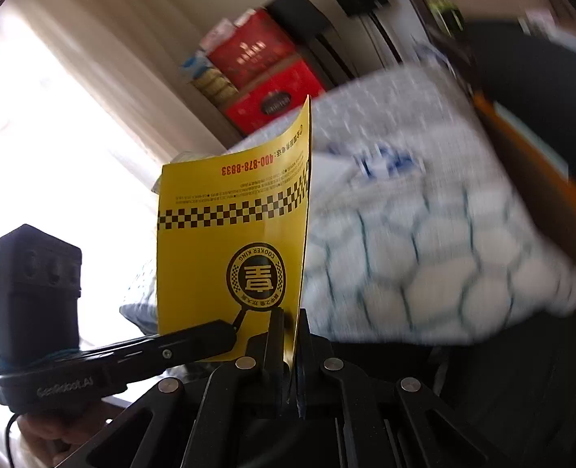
estimated depth of pixel (80, 223): 0.519 meters
more distant: pixel (407, 92) or pixel (206, 56): Pixel (206, 56)
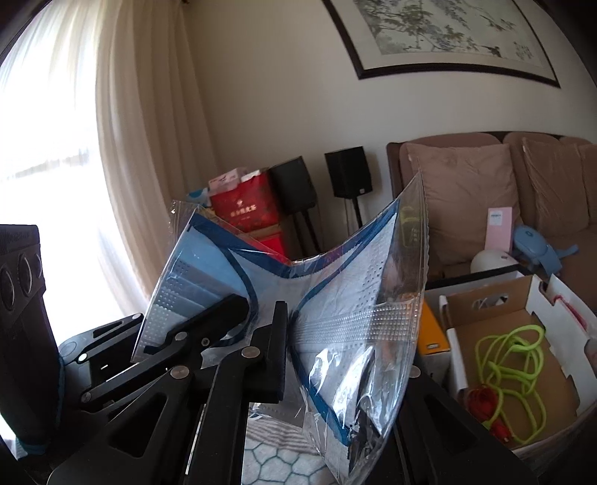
estimated depth of pixel (302, 197): 0.983 meters
more distant: pixel (469, 310) or pixel (335, 105): Pixel (335, 105)
